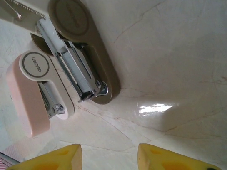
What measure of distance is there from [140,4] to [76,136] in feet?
0.448

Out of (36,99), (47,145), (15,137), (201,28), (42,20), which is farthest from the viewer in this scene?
(15,137)

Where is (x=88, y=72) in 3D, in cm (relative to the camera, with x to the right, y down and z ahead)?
(-1.4, -0.7, 9.2)

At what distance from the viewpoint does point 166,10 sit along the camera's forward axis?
0.234 feet

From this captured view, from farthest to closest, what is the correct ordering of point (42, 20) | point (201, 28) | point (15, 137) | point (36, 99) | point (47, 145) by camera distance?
point (15, 137), point (47, 145), point (36, 99), point (42, 20), point (201, 28)

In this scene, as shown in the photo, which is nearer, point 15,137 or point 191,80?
point 191,80

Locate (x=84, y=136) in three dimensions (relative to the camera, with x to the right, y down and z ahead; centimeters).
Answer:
(-2.8, 5.0, 15.5)

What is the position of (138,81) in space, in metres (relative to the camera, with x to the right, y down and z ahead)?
(0.014, -0.002, 0.094)

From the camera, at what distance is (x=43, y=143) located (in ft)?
0.783

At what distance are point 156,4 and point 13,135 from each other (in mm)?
388

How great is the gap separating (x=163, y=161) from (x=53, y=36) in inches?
3.31

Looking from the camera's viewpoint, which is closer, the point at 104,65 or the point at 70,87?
the point at 104,65

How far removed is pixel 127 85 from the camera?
0.327 feet

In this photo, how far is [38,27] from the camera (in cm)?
9.1

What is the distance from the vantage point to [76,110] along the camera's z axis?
14.6cm

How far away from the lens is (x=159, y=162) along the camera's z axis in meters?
0.067

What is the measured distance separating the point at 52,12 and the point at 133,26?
3.9 centimetres

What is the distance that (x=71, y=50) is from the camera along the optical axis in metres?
0.089

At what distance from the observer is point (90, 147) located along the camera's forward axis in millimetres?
158

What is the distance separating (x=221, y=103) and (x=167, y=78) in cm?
2.6

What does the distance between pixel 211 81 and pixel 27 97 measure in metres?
0.117

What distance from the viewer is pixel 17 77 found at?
11.7cm

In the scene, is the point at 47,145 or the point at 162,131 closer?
the point at 162,131
